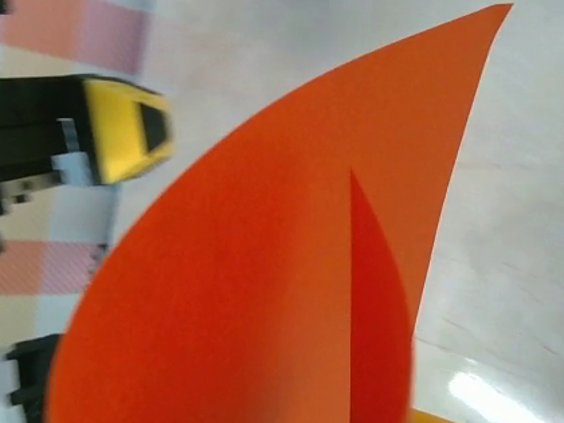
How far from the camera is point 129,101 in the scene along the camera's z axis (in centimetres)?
27.4

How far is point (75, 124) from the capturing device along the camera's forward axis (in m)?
0.299

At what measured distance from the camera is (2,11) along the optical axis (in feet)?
0.864

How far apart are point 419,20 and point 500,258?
0.497 feet

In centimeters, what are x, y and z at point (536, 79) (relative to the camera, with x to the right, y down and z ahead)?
(12.3, -6.4, 25.6)

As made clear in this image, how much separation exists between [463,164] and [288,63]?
0.195 m

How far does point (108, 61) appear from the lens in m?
0.751

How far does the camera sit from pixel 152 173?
2.149ft

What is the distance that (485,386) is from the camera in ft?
0.867

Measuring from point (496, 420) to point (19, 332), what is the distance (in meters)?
0.733

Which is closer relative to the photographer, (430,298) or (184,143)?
(430,298)

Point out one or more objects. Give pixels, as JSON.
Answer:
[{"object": "curled sheet", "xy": [246, 347]}]

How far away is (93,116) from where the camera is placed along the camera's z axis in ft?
0.953

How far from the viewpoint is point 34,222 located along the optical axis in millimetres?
755

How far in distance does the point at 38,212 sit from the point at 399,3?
611mm

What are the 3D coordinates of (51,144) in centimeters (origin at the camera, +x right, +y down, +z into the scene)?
(-12.9, -3.8, 29.6)

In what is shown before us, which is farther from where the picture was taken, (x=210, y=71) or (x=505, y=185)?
(x=210, y=71)
